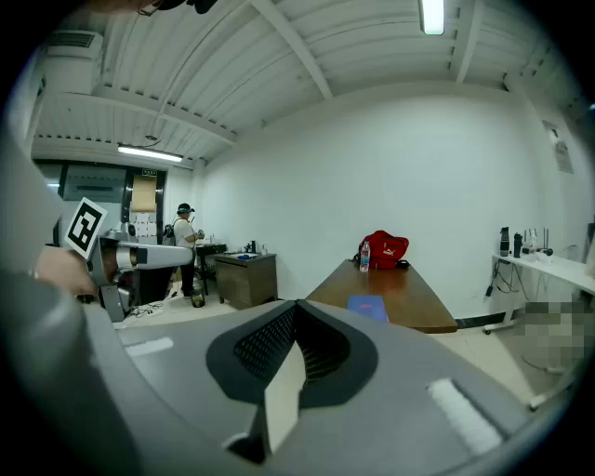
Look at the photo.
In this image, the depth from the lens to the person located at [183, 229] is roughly 1.75 m.
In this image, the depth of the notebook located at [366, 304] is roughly 0.51 m.
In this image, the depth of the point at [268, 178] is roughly 1.85 m.
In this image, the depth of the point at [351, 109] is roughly 1.23 m.
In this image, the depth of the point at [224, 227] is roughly 2.41 m.
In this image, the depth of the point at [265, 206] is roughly 1.89 m.
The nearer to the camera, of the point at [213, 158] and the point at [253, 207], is the point at [253, 207].
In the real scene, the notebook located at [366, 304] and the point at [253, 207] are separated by 1.91 m, point to point.
